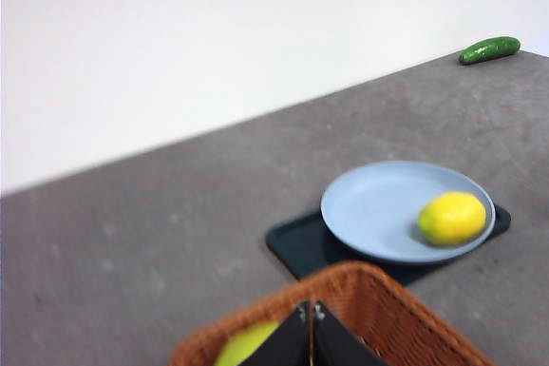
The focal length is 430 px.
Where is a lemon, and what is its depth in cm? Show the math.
Pixel: (453, 219)
Endpoints: (425, 237), (480, 200)
Span in pixels = sqrt((480 - 425)^2 + (237 - 200)^2) = 66 px
Real span: about 7.3 cm
Depth = focal length * real span / span in pixels = 430 * 7.3 / 66 = 47.6 cm
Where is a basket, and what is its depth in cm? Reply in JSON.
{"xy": [419, 334], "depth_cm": 34.5}
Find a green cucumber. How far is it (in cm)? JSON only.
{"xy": [489, 49], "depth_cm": 96.6}
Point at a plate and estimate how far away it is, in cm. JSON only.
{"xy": [376, 204], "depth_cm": 56.5}
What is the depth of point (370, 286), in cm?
38.1
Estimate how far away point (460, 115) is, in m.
0.774
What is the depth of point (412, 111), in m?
0.794
